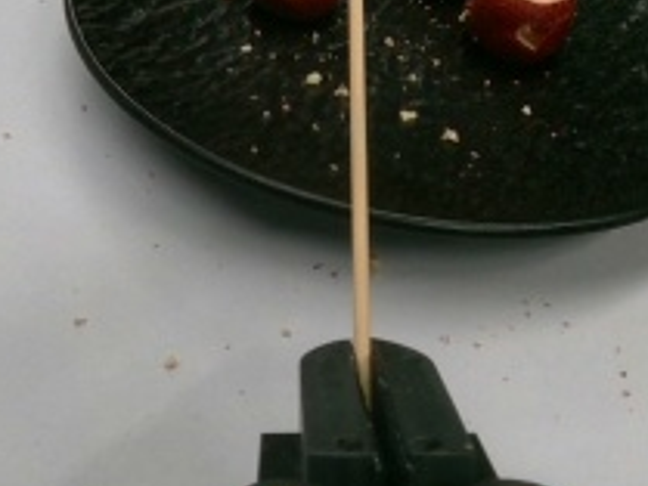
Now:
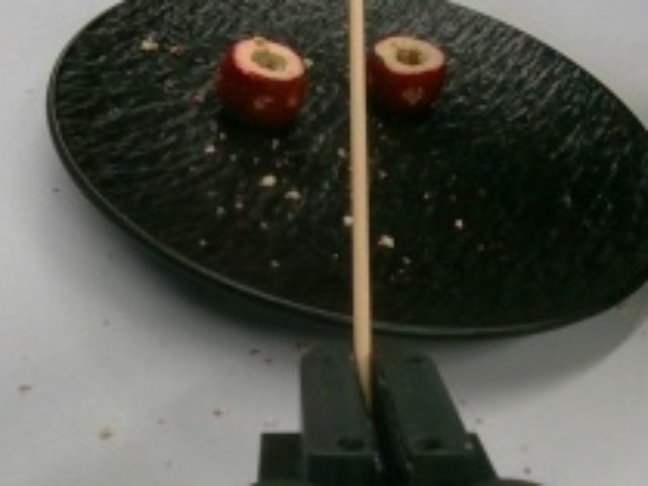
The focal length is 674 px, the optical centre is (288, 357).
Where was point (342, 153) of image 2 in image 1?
[390, 41]
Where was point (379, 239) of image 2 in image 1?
[442, 134]
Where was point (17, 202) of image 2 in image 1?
[44, 123]
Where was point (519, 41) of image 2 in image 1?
out of view
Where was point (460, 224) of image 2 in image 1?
[528, 110]
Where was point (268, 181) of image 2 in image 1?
[313, 78]
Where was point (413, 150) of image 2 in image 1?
[467, 32]
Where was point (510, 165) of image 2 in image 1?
[575, 41]
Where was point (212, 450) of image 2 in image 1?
[285, 373]
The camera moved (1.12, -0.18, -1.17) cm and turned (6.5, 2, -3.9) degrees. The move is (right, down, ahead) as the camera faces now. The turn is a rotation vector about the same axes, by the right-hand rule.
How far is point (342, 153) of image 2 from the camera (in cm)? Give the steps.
In image 1: (390, 41)
Lens distortion: small
With the camera's turn undone = (390, 41) rotated by (-6.5, -2, 3.9) degrees = (380, 138)
Parallax in x = 380 − 342 = 38 px
Pixels from centre = 380 − 288 = 92 px
Depth = (focal length × move right − pixels from centre × move ahead) ÷ parallax = (674 × 1.12 − 92 × (-1.17)) ÷ 38 = (754.88 − (-107.64)) ÷ 38 = 862.52 ÷ 38 = 22.7 cm
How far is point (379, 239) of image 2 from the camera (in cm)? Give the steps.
In image 1: (442, 134)
Lens distortion: small
With the camera's turn undone = (442, 134) rotated by (-6.5, -2, 3.9) degrees = (425, 227)
Parallax in x = 425 − 379 = 46 px
Pixels from centre = 425 − 288 = 137 px
Depth = (focal length × move right − pixels from centre × move ahead) ÷ parallax = (674 × 1.12 − 137 × (-1.17)) ÷ 46 = (754.88 − (-160.29)) ÷ 46 = 915.17 ÷ 46 = 19.9 cm
